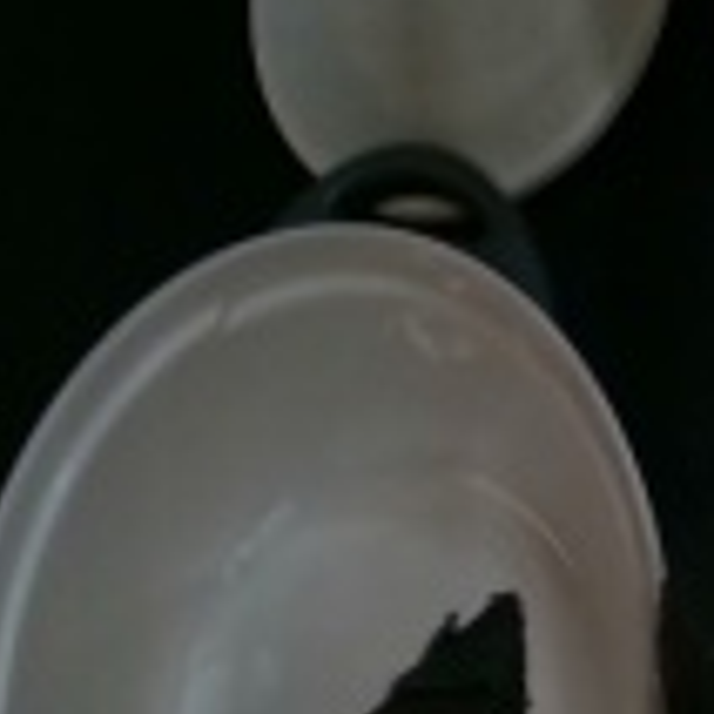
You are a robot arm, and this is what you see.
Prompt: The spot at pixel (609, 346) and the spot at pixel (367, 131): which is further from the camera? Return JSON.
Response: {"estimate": "spot at pixel (367, 131)"}

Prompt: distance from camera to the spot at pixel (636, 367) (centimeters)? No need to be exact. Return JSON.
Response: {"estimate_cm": 21}

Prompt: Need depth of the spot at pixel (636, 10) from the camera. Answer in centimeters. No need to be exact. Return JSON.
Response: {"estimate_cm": 24}

